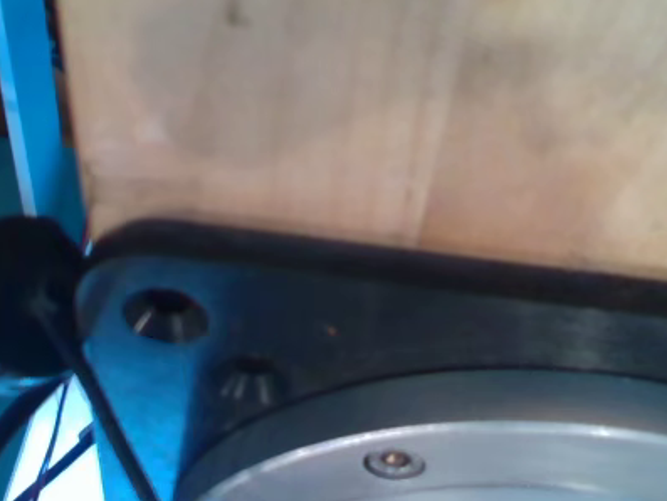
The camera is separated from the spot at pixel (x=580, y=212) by 5 in.
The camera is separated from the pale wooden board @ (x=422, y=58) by 4 in.
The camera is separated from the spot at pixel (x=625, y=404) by 5 in.
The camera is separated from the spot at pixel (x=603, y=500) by 6 in.
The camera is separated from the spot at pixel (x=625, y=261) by 5 in.
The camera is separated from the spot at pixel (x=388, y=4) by 4 in.
